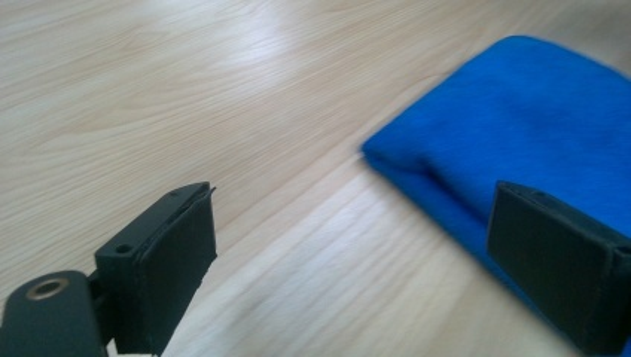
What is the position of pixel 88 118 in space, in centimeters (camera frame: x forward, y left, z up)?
(18.3, 12.9, 3.4)

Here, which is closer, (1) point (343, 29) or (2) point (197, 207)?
(2) point (197, 207)

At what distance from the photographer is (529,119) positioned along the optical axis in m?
0.17

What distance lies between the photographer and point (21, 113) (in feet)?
0.60

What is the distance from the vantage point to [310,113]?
0.20m

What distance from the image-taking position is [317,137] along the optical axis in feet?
0.61

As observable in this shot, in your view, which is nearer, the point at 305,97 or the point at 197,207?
the point at 197,207

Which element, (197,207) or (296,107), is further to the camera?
(296,107)

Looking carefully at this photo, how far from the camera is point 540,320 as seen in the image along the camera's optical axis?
140 millimetres

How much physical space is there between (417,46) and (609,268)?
0.703 feet

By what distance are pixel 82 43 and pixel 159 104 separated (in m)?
0.09

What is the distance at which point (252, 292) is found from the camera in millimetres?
138

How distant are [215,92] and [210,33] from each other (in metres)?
0.06

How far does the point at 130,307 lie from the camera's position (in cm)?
6.3

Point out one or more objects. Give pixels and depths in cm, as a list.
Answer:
- cloth (521, 127): 16.8 cm

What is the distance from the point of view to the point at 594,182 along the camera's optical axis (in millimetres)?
155

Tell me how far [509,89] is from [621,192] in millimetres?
74

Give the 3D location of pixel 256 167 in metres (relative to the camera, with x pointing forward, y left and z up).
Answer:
(0.173, 0.031, 0.006)
